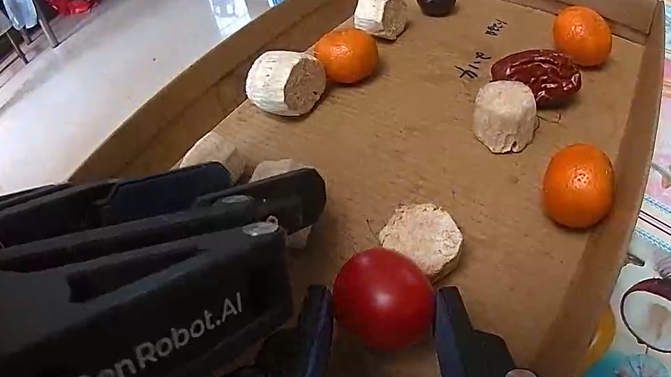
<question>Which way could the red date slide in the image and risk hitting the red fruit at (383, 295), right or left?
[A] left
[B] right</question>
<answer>[A] left</answer>
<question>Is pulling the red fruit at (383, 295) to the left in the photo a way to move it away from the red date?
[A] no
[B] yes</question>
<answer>[B] yes</answer>
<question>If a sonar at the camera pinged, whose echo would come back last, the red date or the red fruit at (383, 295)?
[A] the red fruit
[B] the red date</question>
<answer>[B] the red date</answer>
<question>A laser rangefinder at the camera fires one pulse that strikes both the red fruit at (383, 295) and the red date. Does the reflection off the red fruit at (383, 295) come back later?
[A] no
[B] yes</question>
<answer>[A] no</answer>
